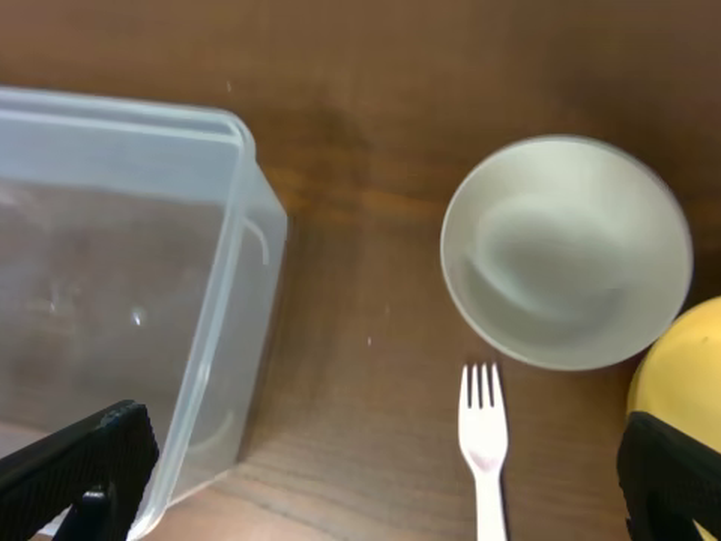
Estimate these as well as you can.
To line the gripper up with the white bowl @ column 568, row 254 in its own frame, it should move 0.110 m right and 0.040 m down.
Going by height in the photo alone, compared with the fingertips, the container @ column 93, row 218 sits higher.
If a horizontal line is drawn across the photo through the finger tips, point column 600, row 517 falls below it.
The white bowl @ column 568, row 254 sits 0.224 m from the gripper's fingertips.
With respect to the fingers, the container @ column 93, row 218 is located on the left.
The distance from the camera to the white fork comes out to 0.262 m.
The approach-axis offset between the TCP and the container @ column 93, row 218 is 0.239 m.
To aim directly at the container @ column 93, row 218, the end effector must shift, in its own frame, down.
